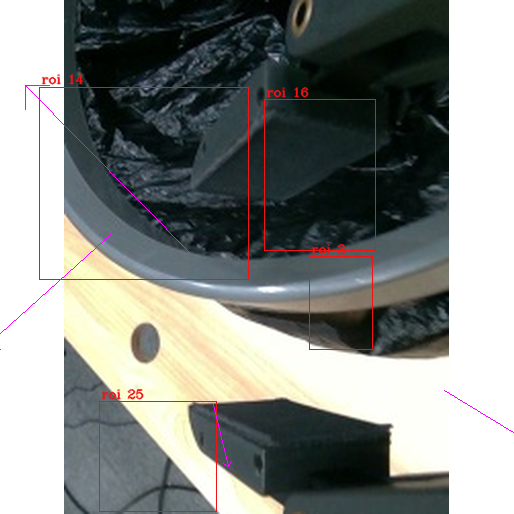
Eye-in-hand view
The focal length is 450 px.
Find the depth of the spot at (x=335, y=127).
8.6cm from the camera.
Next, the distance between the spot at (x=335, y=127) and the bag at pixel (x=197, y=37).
Somewhere around 16.9cm.
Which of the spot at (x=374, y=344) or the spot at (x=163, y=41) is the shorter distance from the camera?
The spot at (x=374, y=344).
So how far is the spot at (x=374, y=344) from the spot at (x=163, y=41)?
About 17.1cm.
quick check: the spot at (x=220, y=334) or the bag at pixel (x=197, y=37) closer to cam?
The bag at pixel (x=197, y=37) is closest.
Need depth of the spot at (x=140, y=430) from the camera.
The spot at (x=140, y=430) sits about 133.9cm away.
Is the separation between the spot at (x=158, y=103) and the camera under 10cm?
no
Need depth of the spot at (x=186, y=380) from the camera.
Maybe 48.7cm.
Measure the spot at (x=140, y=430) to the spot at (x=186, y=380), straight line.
Around 99.1cm.
